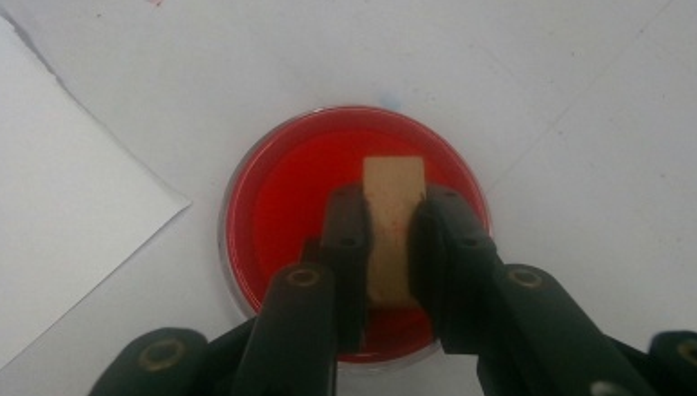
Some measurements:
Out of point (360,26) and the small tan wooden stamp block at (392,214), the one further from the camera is point (360,26).
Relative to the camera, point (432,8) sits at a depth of 16 cm.
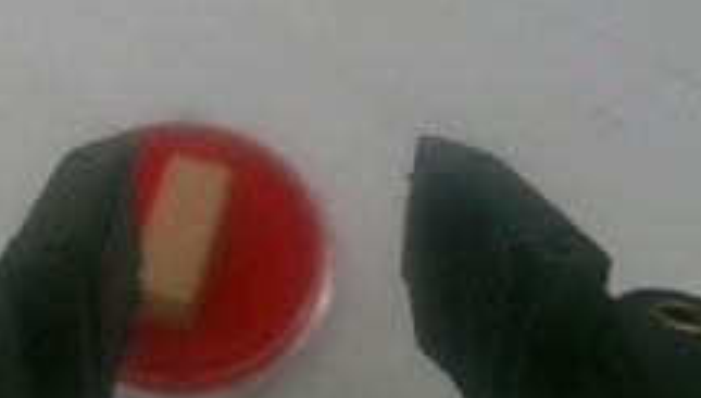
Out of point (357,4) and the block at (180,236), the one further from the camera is point (357,4).
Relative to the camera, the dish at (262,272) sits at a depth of 18 cm.
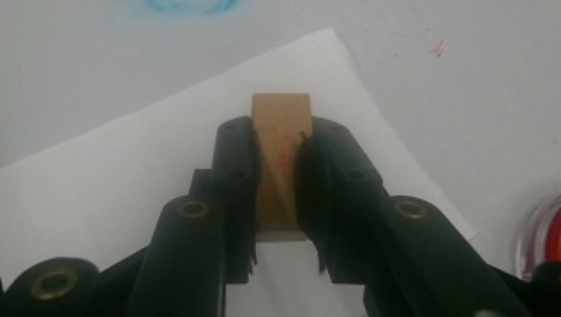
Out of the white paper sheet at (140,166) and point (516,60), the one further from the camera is point (516,60).
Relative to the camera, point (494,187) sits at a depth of 16 cm.
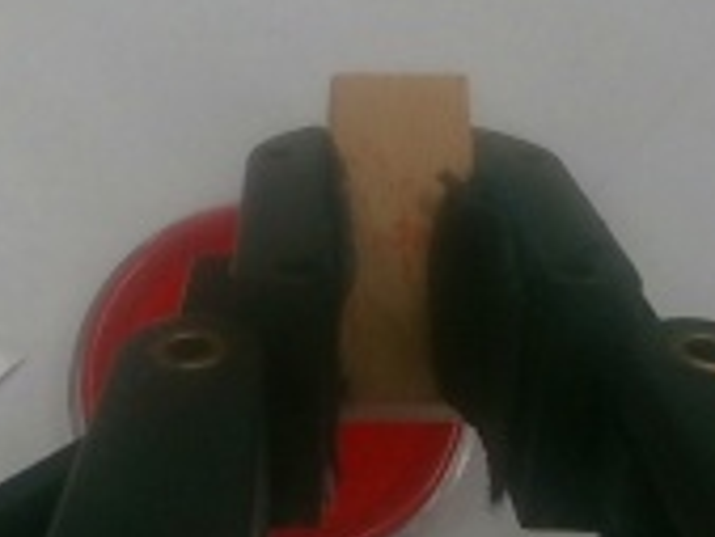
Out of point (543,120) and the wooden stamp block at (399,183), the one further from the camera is point (543,120).
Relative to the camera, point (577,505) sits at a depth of 8 cm.
